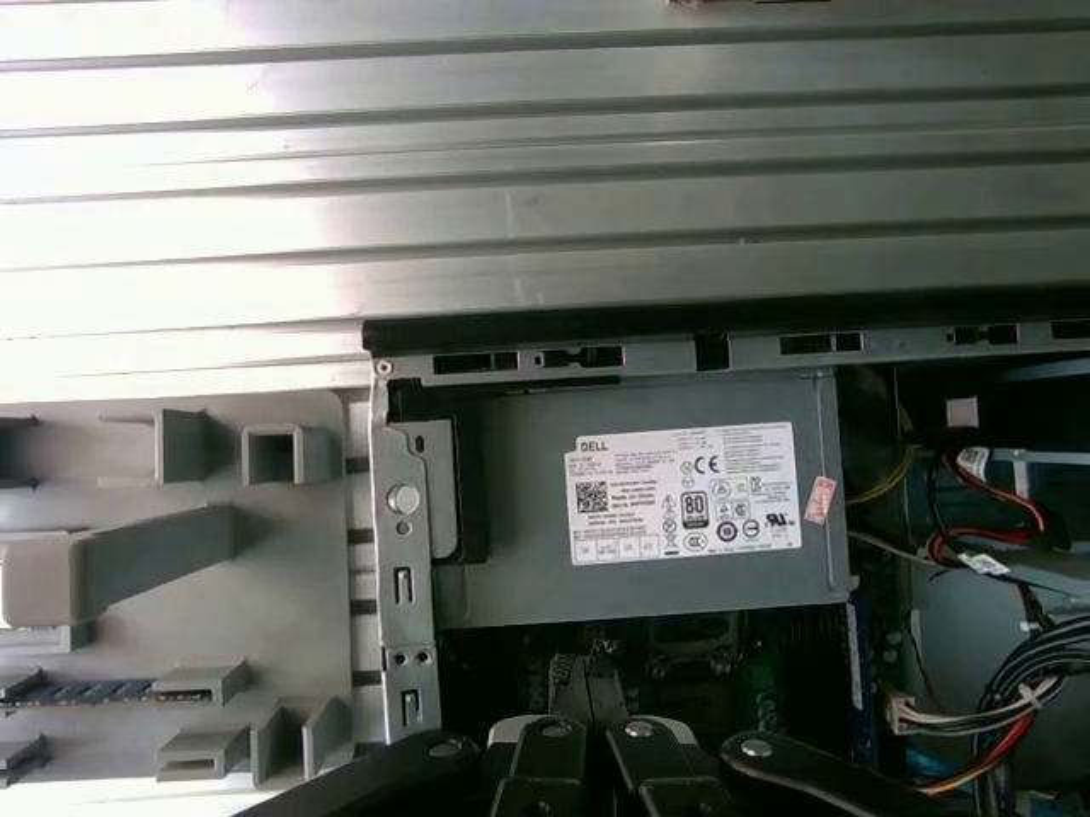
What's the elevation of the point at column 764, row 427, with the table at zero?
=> The point at column 764, row 427 is 6.1 inches above the table.
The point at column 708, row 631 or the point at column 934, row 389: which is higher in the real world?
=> The one that's higher is the point at column 934, row 389.
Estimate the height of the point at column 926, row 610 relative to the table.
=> Measured up from the table, the point at column 926, row 610 is at 0.0 inches.
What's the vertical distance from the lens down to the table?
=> The camera is 14.9 inches above the table.
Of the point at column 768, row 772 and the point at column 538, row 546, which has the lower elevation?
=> Of the point at column 768, row 772 and the point at column 538, row 546, the point at column 538, row 546 is lower.
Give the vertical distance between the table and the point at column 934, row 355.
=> Measured up from the table, the point at column 934, row 355 is at 6.5 inches.
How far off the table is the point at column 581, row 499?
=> The point at column 581, row 499 is 6.1 inches above the table.
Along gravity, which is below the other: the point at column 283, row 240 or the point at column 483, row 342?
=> Of the point at column 283, row 240 and the point at column 483, row 342, the point at column 283, row 240 is lower.
